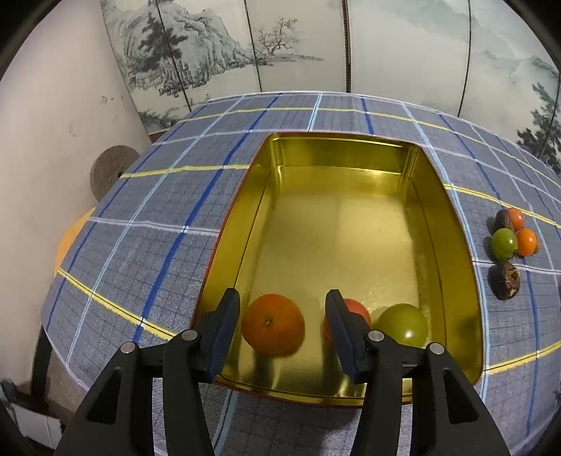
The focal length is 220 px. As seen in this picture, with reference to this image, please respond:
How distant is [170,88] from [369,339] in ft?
4.965

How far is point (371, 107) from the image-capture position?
0.375 m

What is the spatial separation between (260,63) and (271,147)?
3.134 feet

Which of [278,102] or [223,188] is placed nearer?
[223,188]

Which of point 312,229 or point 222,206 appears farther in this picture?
point 222,206

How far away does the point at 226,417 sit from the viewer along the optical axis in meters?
0.110

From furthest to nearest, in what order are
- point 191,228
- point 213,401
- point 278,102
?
point 278,102
point 191,228
point 213,401

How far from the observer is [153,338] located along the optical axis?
149 mm

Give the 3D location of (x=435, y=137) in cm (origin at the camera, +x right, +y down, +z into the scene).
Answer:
(28.6, -18.5, 29.0)

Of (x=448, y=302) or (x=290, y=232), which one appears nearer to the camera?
(x=448, y=302)

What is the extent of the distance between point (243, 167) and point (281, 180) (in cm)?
6.5

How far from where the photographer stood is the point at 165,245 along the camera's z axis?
210mm

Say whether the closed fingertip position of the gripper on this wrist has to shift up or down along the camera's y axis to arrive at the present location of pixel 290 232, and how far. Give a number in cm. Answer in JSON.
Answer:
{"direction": "up", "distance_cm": 3.9}

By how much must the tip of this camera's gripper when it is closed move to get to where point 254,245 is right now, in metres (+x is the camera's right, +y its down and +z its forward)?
(-0.024, -0.028, 0.062)

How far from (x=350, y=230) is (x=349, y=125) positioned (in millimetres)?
235

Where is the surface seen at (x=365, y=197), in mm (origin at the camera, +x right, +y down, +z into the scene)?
(90, -42, 214)

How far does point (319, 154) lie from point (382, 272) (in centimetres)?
14.9

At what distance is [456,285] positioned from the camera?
4.67 inches

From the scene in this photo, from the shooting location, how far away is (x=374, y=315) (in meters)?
0.143

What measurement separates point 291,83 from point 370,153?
855 mm

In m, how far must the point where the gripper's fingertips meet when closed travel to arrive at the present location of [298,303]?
0.034

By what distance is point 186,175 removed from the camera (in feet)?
0.928

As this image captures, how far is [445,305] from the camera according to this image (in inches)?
5.13

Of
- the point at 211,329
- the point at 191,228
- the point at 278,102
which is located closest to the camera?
the point at 211,329

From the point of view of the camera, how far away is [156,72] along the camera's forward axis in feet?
2.858

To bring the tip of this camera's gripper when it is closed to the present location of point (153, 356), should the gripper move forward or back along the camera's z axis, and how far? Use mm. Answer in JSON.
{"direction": "back", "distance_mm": 66}

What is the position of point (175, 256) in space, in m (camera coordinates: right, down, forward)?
(-0.106, 0.019, 0.199)
